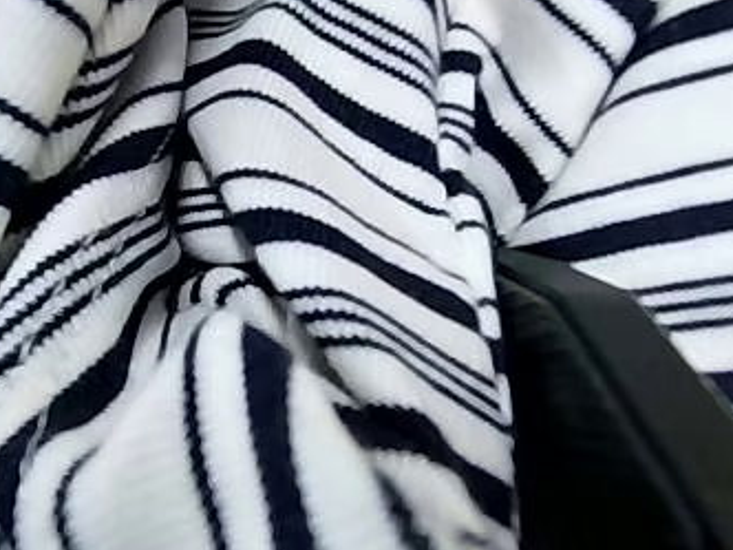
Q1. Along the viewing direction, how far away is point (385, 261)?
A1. 7.1 cm

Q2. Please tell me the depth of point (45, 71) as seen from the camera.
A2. 5.9 cm

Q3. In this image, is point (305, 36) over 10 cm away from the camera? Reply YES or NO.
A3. NO

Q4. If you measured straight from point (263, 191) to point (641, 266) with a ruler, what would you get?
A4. 4.9 cm

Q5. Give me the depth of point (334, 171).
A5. 7.3 cm

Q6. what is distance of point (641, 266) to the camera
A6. 9.0 cm

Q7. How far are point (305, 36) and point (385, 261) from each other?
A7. 2.8 cm

